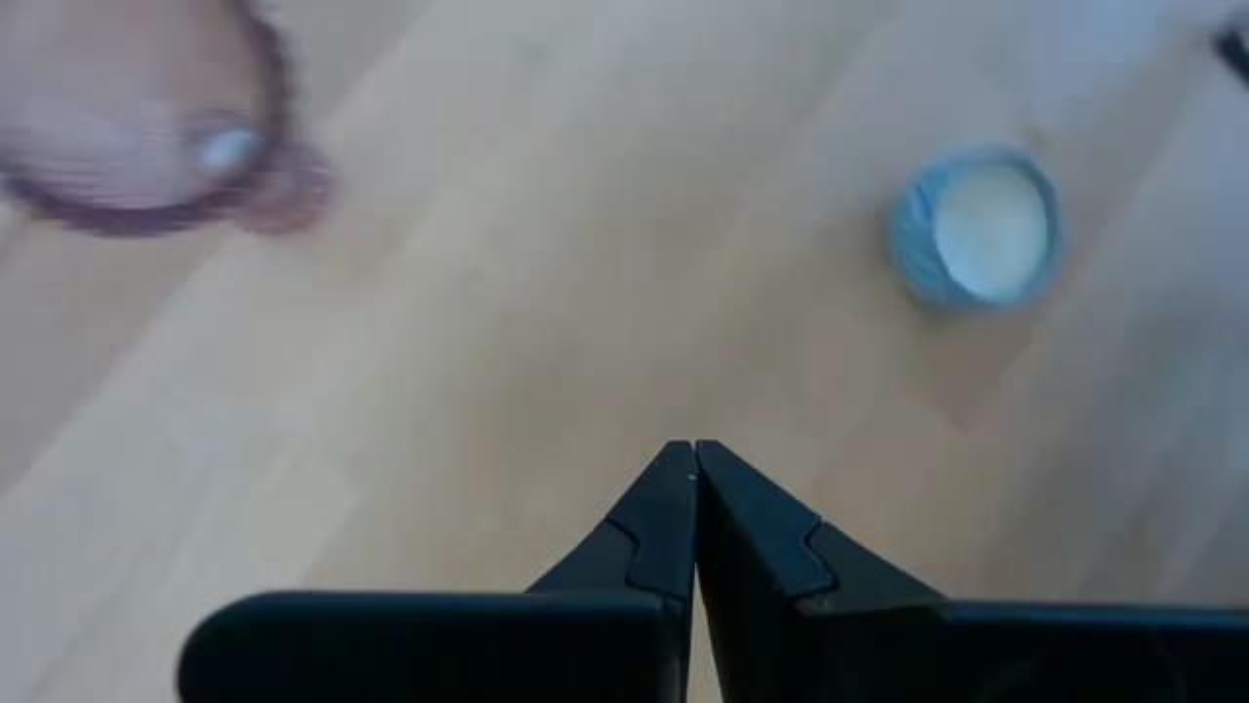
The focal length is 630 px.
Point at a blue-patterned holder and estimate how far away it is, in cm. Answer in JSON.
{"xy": [933, 286], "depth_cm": 24.6}
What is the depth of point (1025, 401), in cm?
28.4
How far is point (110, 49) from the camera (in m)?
0.213
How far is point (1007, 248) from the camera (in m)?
0.246
